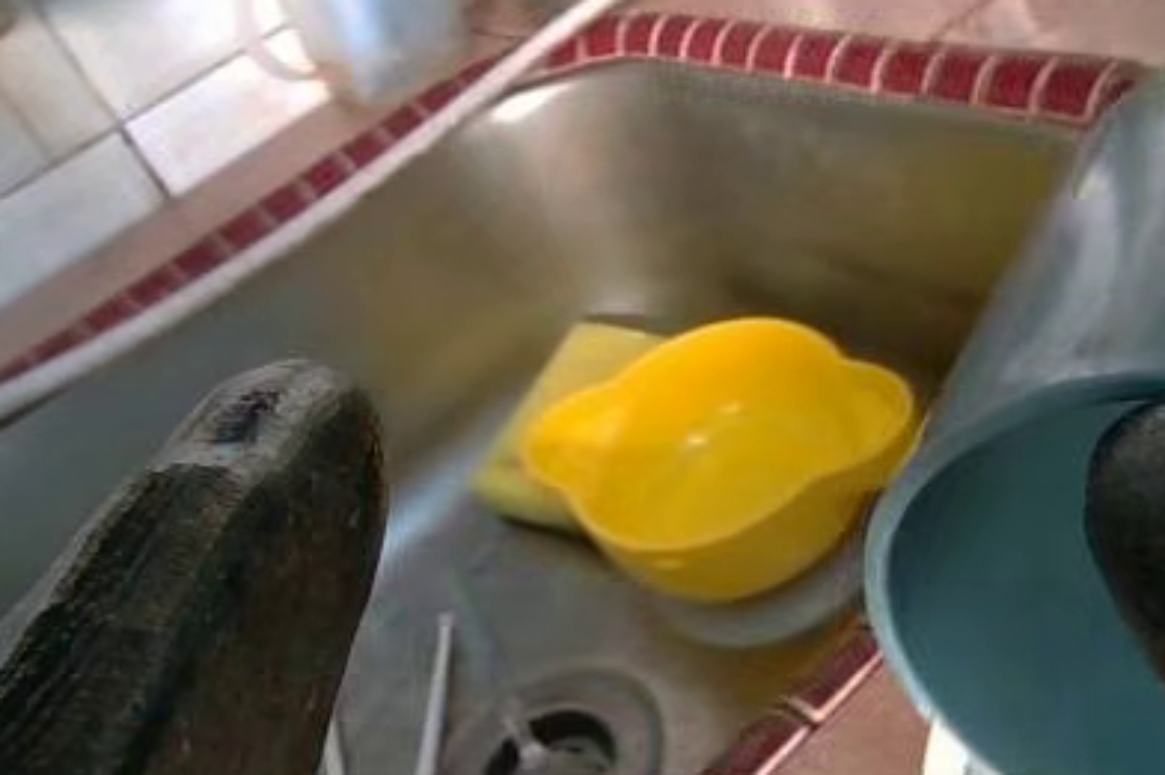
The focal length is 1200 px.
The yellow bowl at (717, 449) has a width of 11 cm.
